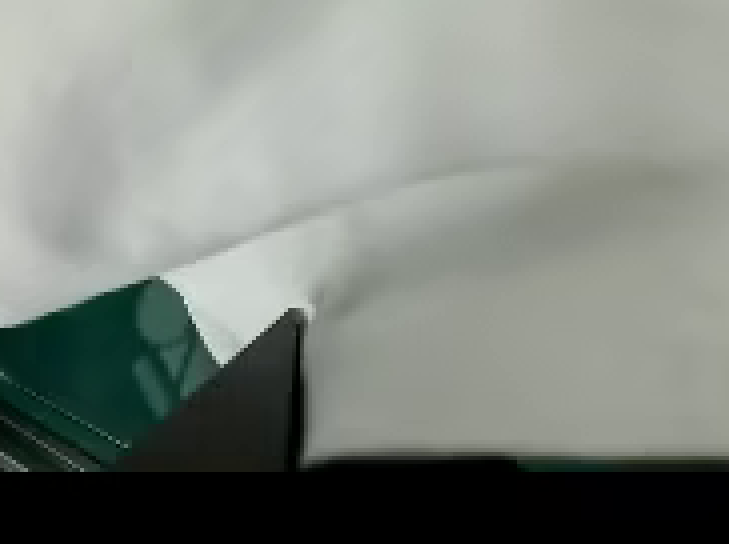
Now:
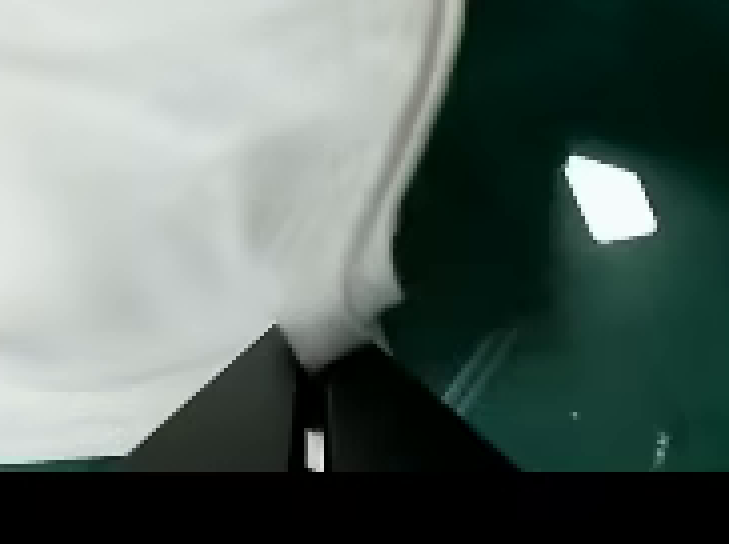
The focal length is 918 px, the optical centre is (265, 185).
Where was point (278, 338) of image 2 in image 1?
on the gripper
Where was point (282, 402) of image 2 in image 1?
on the gripper
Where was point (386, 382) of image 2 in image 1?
on the gripper
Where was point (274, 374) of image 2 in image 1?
on the gripper
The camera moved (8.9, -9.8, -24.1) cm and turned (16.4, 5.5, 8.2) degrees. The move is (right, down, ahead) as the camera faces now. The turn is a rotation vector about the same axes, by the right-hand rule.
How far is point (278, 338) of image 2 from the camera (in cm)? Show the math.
Match in image 1: it moves with the camera, so can't triangulate
Estimated depth ≈ 17.7 cm
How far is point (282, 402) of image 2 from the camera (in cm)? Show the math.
Match in image 1: it moves with the camera, so can't triangulate
Estimated depth ≈ 15.1 cm
